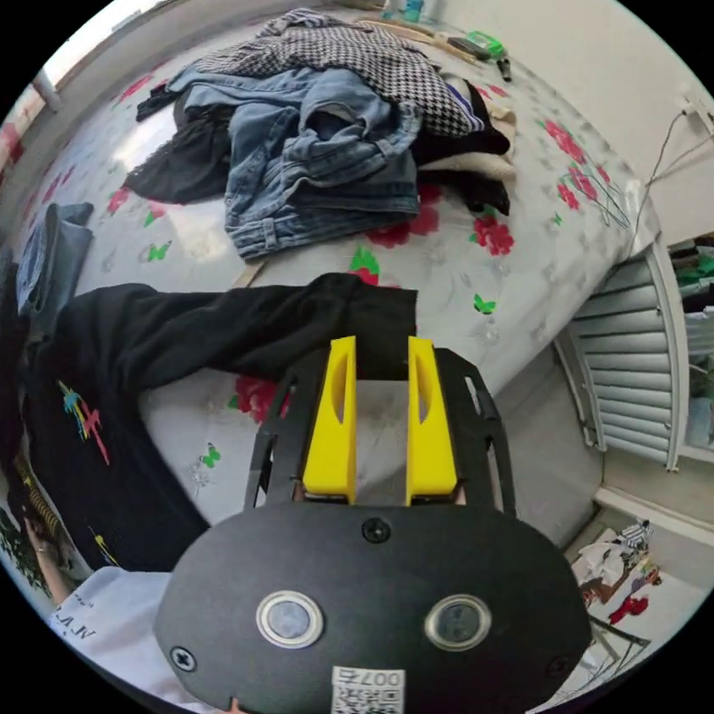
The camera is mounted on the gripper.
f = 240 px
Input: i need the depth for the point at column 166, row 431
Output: Approx. 32 cm
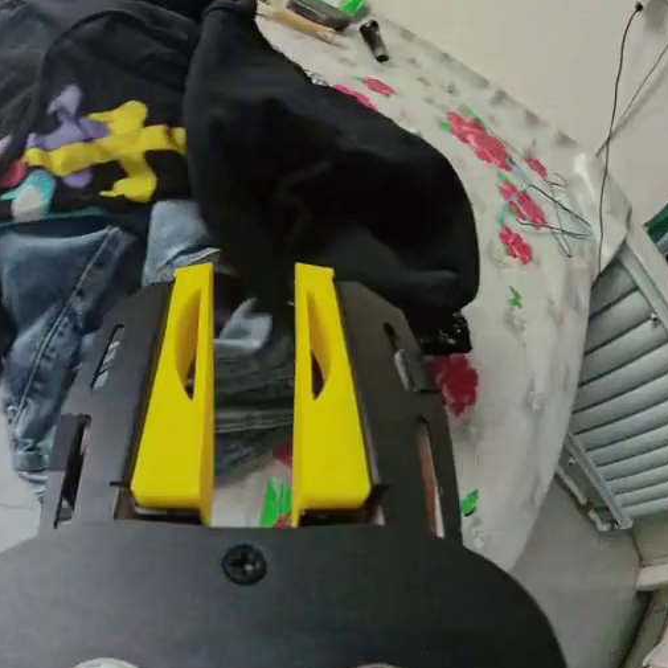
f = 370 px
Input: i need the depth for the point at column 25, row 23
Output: Approx. 27 cm
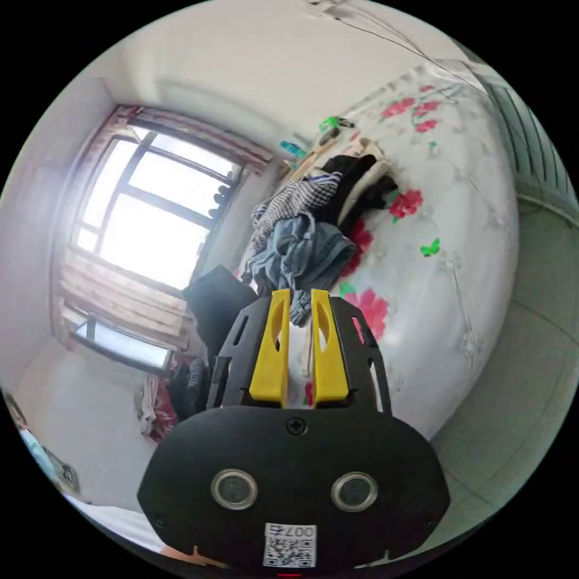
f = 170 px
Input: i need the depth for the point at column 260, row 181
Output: Approx. 175 cm
